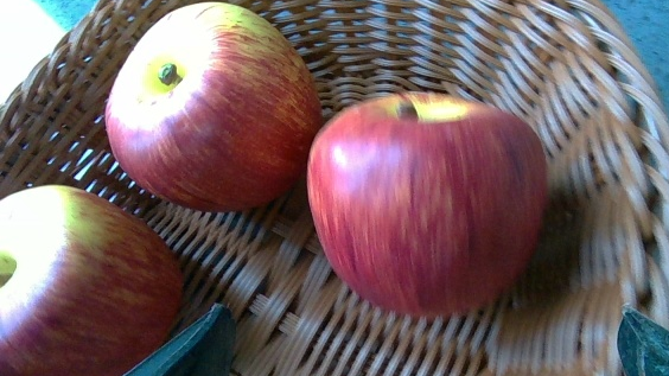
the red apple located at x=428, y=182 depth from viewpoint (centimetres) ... 12
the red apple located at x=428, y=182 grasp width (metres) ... 0.07
